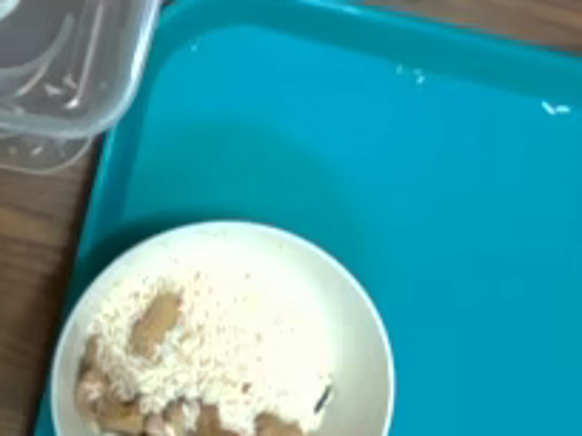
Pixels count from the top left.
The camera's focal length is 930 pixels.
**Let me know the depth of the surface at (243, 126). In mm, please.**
Its depth is about 364 millimetres.

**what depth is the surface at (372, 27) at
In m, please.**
Around 0.366 metres.

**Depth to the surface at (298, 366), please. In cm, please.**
It's 35.5 centimetres away.

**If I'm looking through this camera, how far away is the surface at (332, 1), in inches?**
Close to 14.1 inches.

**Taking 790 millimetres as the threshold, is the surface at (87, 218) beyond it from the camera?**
No

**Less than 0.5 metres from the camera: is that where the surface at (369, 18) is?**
Yes

